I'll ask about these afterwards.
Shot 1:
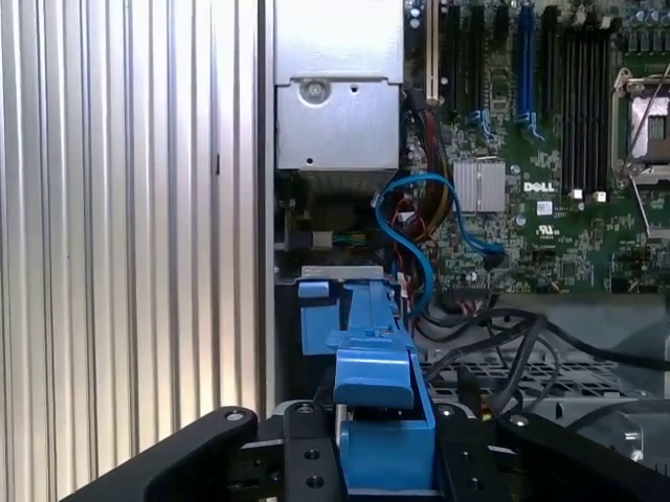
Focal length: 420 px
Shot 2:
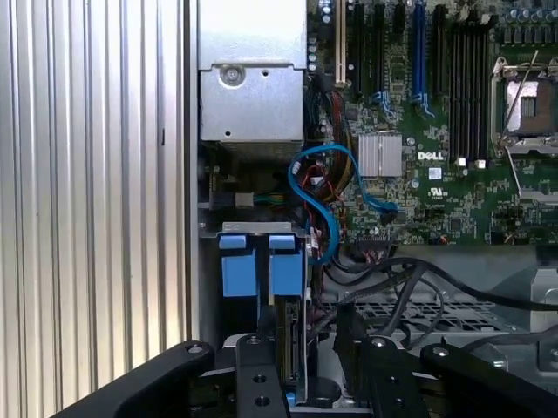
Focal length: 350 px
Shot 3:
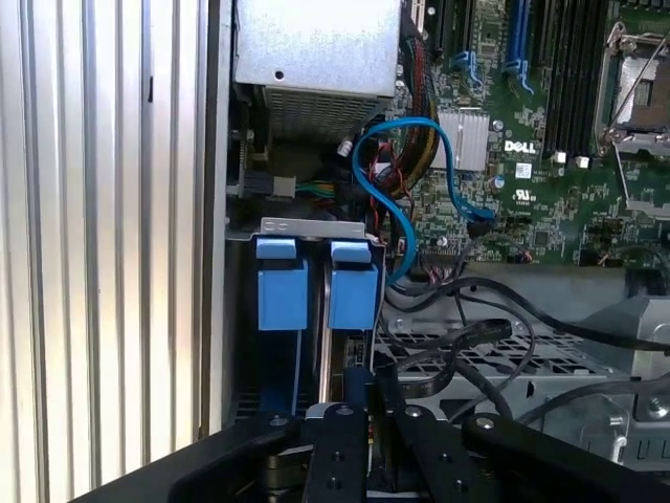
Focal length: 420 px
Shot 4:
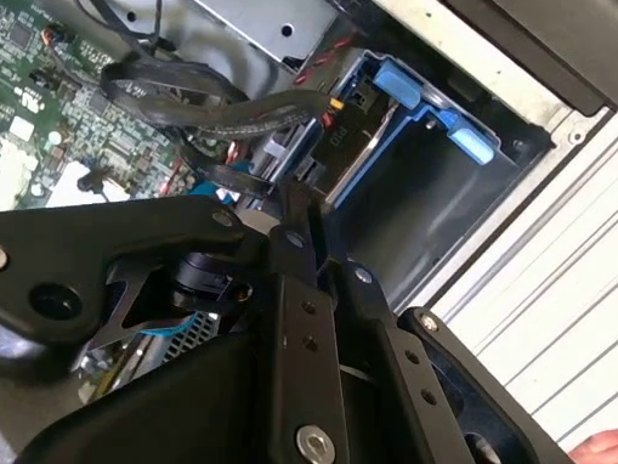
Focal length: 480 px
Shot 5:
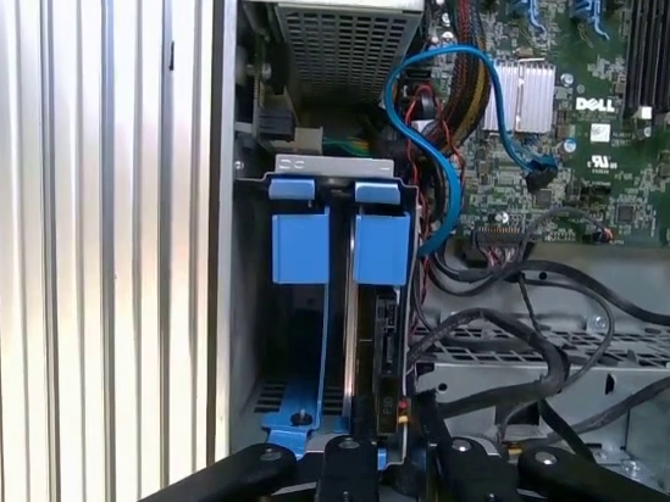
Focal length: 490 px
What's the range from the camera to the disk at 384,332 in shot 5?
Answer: 19.0 centimetres
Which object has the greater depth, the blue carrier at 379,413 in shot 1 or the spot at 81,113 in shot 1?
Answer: the spot at 81,113 in shot 1
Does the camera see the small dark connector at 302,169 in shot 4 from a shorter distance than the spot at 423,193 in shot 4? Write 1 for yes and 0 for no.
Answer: 1
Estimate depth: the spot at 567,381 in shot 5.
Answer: 24.1 centimetres
